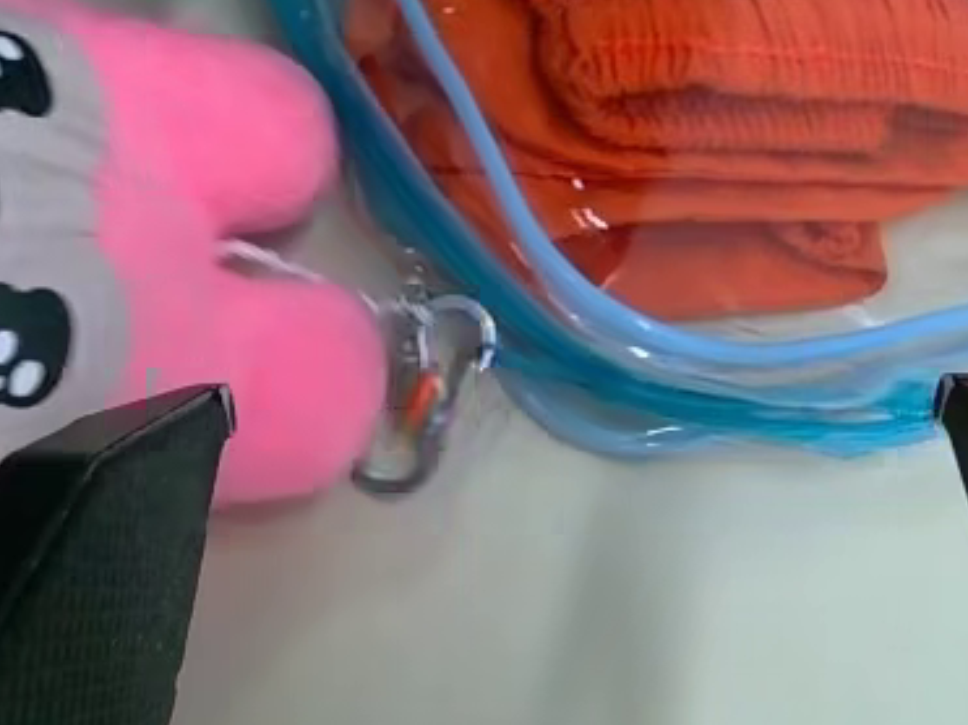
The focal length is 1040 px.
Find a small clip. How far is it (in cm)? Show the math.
Location: (426, 384)
Opposite edges: (403, 494), (455, 294)
Size in the image = √((455 − 403)² + (494 − 294)²) = 207 px
Physical size ≈ 3.5 cm
Distance from the camera = focal length × physical size / size in the image = 1040 × 3.5 / 207 = 17.6 cm
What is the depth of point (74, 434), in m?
0.08
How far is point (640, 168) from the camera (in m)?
0.18
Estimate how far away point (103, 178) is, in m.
0.14
